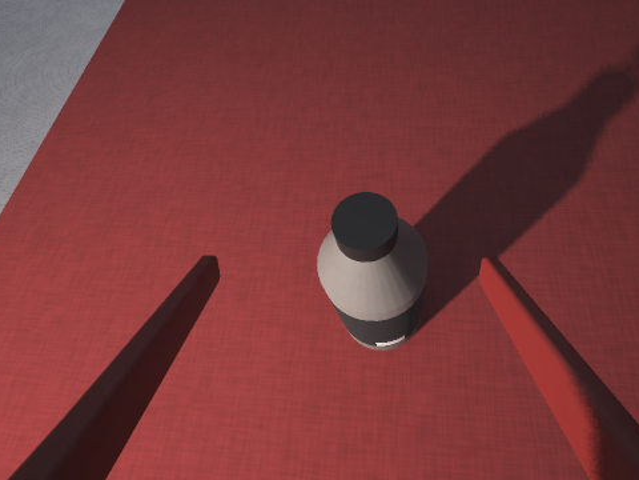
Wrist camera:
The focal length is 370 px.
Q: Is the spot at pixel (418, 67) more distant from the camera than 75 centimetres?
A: No.
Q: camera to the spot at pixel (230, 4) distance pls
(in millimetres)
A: Around 530 millimetres.
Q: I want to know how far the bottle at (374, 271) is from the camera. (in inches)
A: Around 6.8 inches.
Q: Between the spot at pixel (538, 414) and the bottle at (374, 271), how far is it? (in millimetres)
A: Around 166 millimetres.
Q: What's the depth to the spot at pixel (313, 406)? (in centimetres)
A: Around 26.5 centimetres.
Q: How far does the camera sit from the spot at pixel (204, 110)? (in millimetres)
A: Around 437 millimetres.
